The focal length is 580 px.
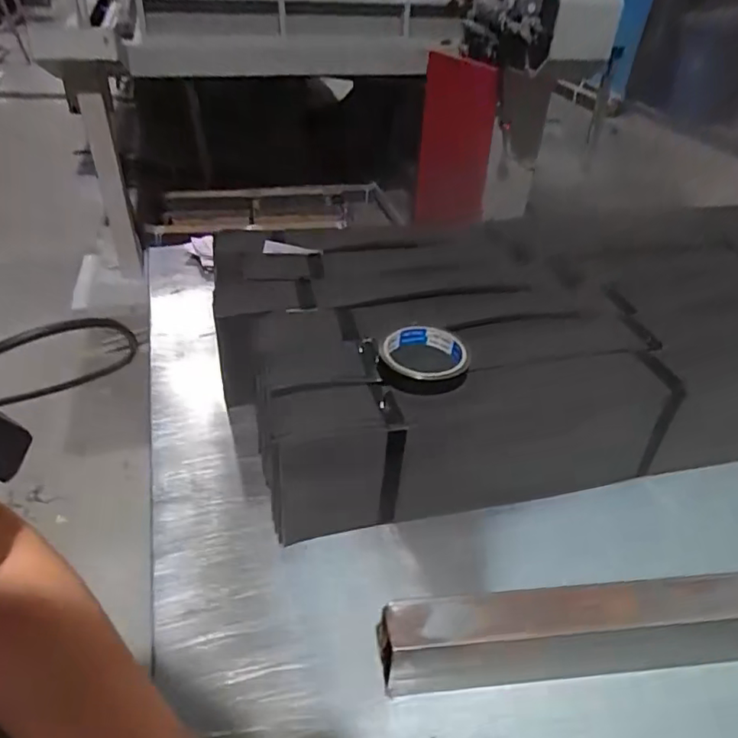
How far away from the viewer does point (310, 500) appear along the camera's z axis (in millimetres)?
546

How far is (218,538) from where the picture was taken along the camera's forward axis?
568 mm

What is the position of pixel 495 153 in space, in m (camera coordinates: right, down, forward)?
(0.562, -0.956, 2.565)

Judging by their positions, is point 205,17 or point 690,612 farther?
point 205,17

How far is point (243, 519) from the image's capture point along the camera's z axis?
1.935 feet

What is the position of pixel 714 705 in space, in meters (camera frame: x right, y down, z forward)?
(0.289, 0.281, 0.482)

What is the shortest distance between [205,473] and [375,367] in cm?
22.6

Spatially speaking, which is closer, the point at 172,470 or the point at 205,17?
the point at 172,470

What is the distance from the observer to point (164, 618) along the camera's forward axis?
1.653 ft

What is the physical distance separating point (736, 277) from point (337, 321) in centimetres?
50.9

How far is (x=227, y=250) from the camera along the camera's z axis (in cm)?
74.1

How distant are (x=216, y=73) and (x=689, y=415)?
2.23 metres

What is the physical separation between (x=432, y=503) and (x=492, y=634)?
17.5cm

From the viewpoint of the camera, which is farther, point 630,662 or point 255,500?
point 255,500

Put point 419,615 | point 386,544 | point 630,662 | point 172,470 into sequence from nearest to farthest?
point 419,615 < point 630,662 < point 386,544 < point 172,470

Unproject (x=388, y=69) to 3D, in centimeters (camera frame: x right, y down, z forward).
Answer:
(8.9, -137.3, 264.1)

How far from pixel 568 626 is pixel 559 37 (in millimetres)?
2149

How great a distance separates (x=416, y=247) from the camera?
783mm

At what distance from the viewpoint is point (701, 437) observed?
659mm

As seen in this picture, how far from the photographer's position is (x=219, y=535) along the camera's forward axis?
1.877 ft

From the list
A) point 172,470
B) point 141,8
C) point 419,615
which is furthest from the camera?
point 141,8

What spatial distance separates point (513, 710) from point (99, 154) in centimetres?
217.3

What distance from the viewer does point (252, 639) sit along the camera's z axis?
49.5cm
